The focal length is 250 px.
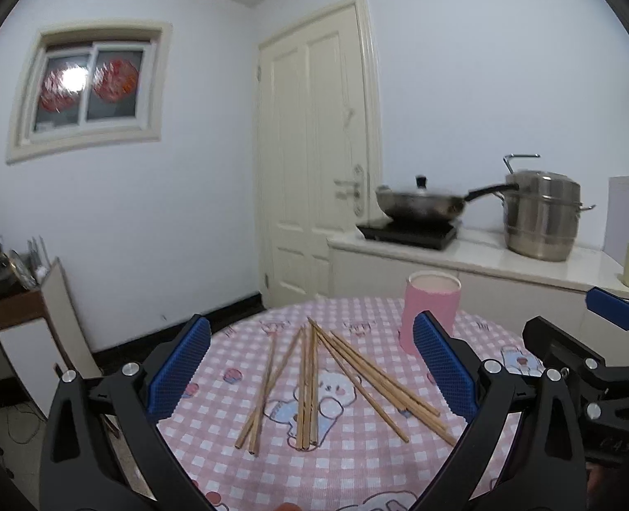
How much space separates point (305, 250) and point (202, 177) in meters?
0.805

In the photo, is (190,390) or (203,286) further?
(203,286)

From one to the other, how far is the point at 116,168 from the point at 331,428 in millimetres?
1511

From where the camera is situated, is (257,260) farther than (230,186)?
Yes

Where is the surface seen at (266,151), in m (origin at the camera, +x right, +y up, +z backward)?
(-0.316, 0.687, -1.562)

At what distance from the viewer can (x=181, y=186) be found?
1352 millimetres

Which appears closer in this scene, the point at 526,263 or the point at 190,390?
the point at 190,390

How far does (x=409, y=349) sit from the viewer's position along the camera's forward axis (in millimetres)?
342

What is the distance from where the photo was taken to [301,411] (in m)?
0.247

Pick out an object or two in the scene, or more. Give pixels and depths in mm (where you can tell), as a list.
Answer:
- pink checked cloth (352, 471)
- shut door (319, 175): 1341 mm
- pink cylindrical holder (432, 306)

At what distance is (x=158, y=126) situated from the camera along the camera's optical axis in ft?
3.762

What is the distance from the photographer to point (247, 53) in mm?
1410

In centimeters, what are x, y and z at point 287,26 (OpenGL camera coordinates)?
(-17.5, 149.8, -115.8)

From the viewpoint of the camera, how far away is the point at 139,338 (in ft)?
4.106

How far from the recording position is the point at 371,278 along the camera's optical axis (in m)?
0.701

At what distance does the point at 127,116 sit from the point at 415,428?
5.821 feet

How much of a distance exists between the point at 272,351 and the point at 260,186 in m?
1.484

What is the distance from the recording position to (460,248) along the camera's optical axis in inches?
25.17
